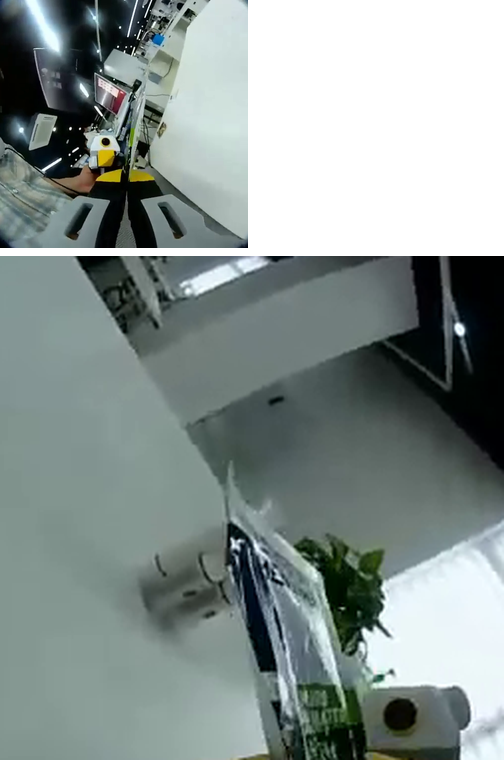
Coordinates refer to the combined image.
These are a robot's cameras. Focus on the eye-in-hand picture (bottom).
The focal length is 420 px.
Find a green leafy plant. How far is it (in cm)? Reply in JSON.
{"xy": [344, 586], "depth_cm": 120.1}
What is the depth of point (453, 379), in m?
3.33
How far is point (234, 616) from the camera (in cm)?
80.5
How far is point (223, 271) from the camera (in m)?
4.69
